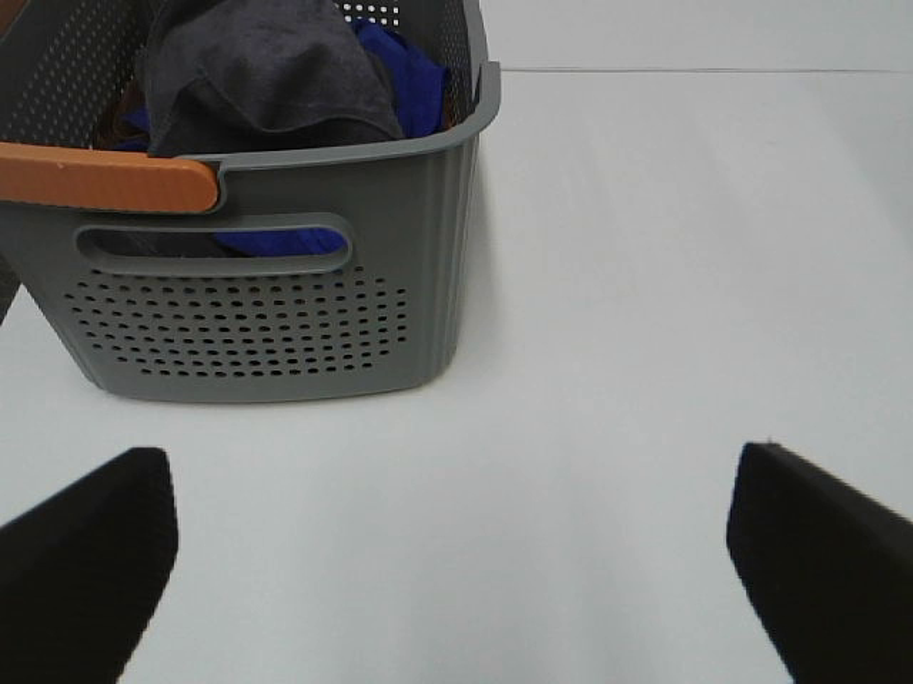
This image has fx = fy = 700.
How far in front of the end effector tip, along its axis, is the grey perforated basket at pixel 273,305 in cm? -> 23.1 cm
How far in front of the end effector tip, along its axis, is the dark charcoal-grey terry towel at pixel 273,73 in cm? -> 40.7 cm
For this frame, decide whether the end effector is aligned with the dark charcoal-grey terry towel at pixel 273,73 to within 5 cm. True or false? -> False
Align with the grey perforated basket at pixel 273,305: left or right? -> Left
